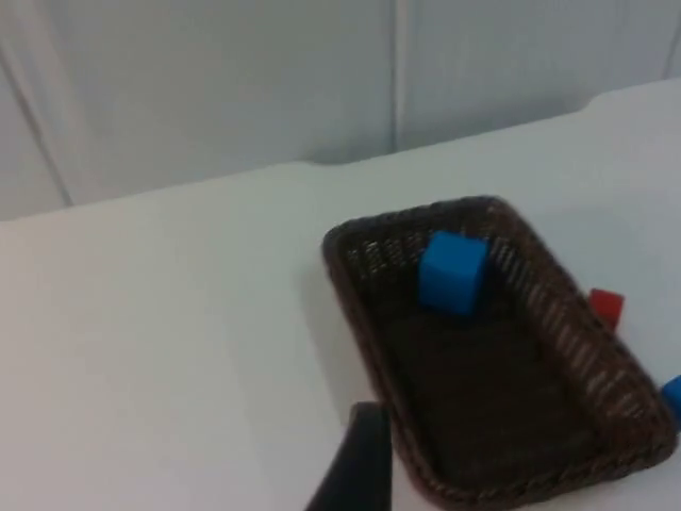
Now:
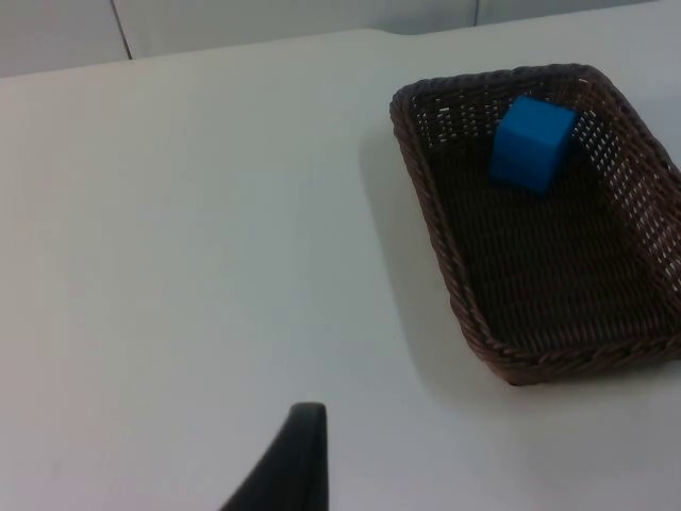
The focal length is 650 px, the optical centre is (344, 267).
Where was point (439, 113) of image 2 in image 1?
[368, 248]
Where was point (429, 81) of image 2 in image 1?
[355, 221]
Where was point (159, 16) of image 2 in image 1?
[95, 168]
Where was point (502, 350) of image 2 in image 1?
[444, 492]
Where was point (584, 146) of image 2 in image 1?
[501, 267]
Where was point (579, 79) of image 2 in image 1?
[488, 211]
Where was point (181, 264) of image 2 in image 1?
[129, 420]
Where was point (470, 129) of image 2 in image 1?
[398, 259]
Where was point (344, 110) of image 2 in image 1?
[279, 244]
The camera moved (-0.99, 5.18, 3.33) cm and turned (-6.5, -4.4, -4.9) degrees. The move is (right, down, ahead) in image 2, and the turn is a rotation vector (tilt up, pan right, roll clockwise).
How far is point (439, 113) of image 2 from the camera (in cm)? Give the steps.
In image 1: (368, 248)
Lens distortion: small
Corrected for the turn = (368, 248) rotated by (6.5, 4.4, 4.9) degrees = (423, 178)
Shift in y = 178 - 113 = 65 px
Pixels from centre = 178 - 267 = -89 px
Depth = (focal length × move down - pixels from centre × move ahead) / shift = (650 × 5.18 - (-89) × 3.33) / 65 = (3367 - (-296.37)) / 65 = 3663.37 / 65 = 56.4 cm
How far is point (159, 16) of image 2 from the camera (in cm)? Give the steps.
In image 1: (95, 168)
Lens distortion: small
Corrected for the turn = (95, 168) rotated by (6.5, 4.4, 4.9) degrees = (158, 75)
Shift in y = 75 - 16 = 59 px
Pixels from centre = 75 - 267 = -192 px
Depth = (focal length × move down - pixels from centre × move ahead) / shift = (650 × 5.18 - (-192) × 3.33) / 59 = (3367 - (-639.36)) / 59 = 4006.36 / 59 = 67.9 cm
